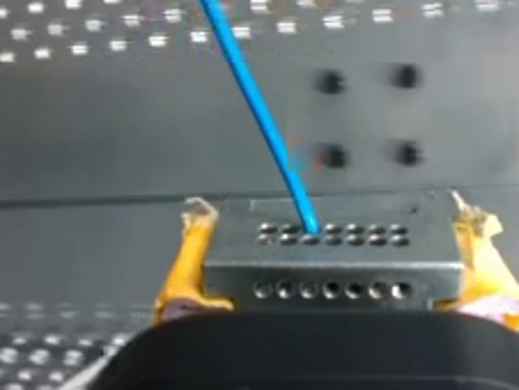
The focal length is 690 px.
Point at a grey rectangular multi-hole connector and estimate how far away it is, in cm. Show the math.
Position in the image: (382, 258)
Edges: (207, 256), (457, 253)
Apparent size = sqrt((457 - 207)^2 + (256 - 253)^2) = 250 px
Physical size ≈ 4.1 cm
Distance from the camera = focal length * physical size / apparent size = 690 * 4.1 / 250 = 11.3 cm
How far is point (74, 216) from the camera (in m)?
0.335
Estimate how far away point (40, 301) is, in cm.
35.1
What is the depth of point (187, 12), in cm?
30.0
